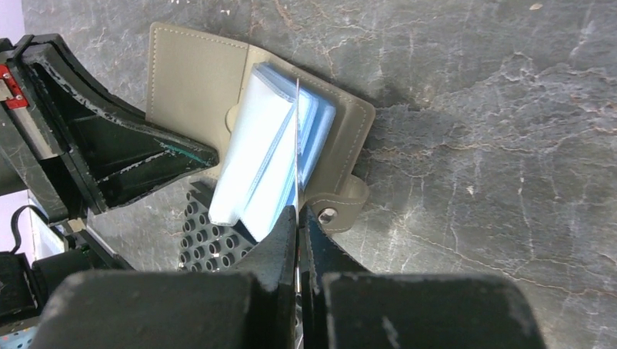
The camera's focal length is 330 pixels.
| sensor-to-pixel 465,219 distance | 15.5 cm |
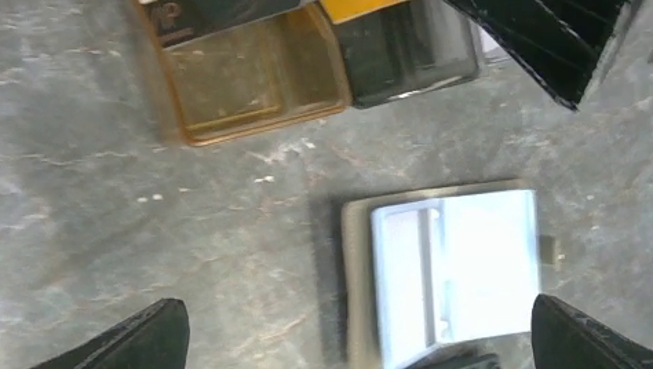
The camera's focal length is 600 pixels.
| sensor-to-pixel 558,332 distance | 12.2 cm |
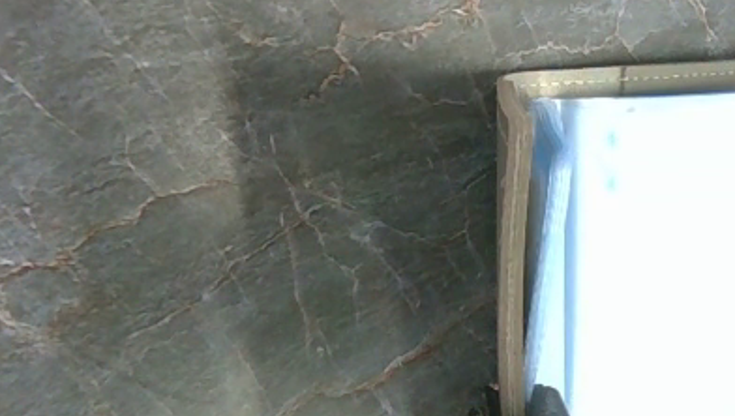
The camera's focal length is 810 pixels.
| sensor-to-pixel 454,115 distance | 17.7 cm |
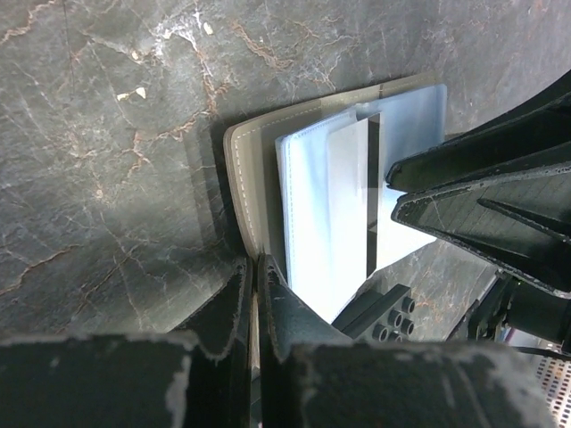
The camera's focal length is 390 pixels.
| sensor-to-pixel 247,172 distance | 13.8 cm |
